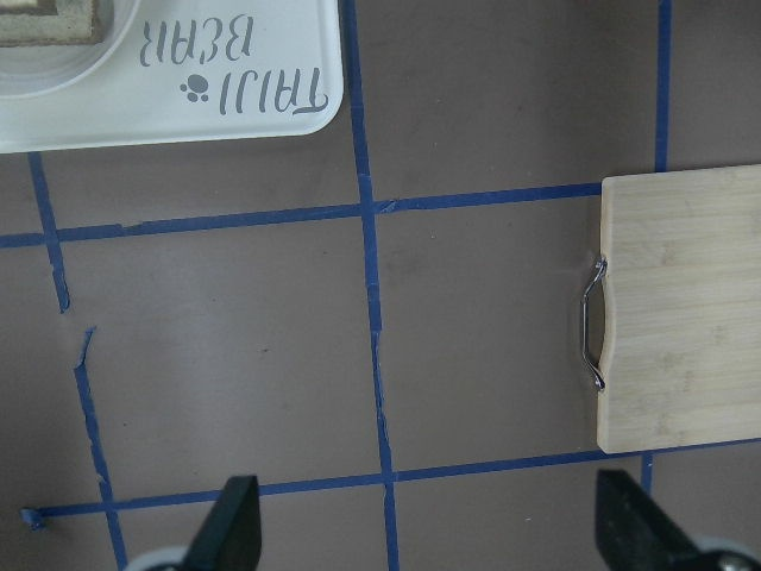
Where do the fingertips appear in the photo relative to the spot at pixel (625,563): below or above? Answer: above
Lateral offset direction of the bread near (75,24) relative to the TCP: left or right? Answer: left
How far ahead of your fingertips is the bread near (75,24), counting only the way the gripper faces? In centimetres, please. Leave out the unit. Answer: 22.5
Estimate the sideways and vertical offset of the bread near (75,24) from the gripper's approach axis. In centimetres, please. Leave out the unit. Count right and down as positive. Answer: [-21.5, -20.6]
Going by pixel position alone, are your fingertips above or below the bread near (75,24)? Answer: below
